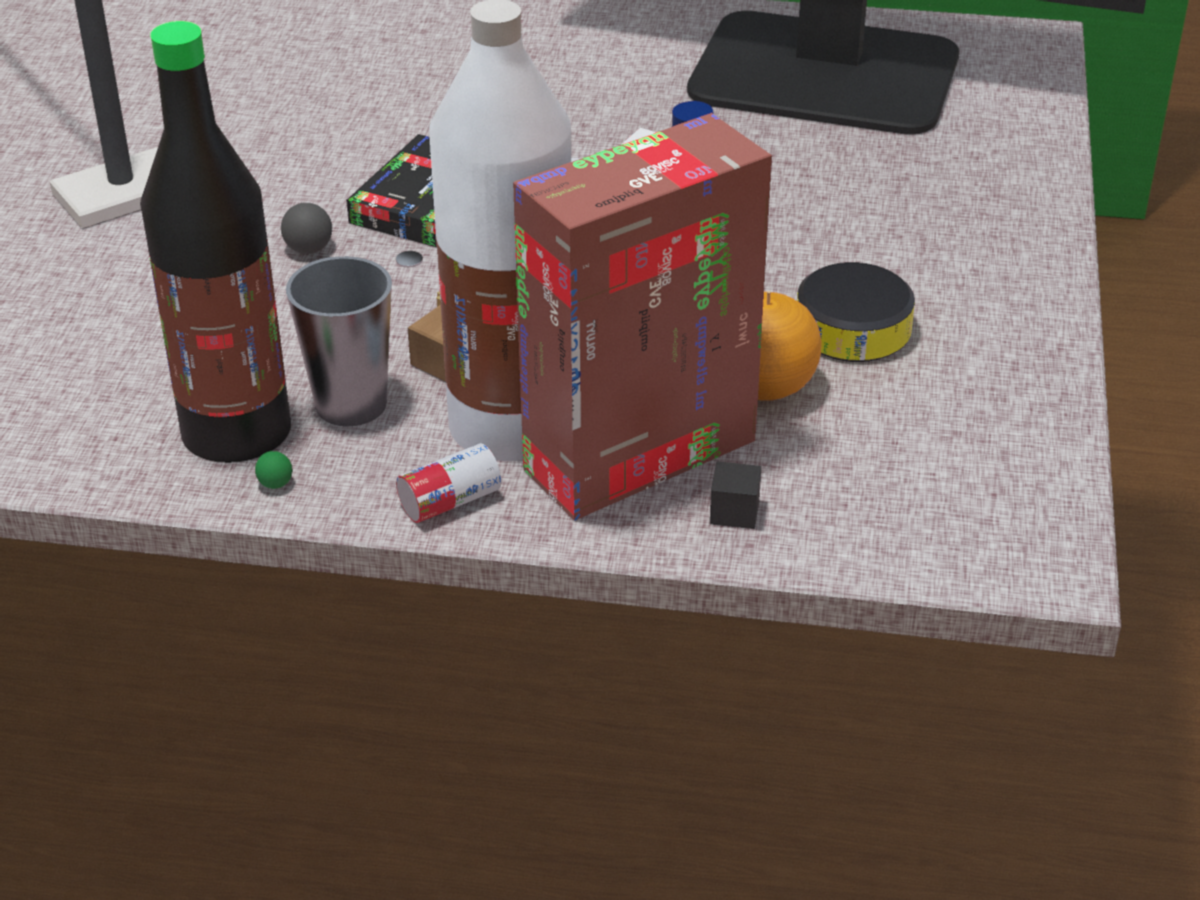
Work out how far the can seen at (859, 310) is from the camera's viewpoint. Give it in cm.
142 centimetres

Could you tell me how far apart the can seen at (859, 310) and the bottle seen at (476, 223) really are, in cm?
33 centimetres

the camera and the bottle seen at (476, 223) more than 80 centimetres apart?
yes

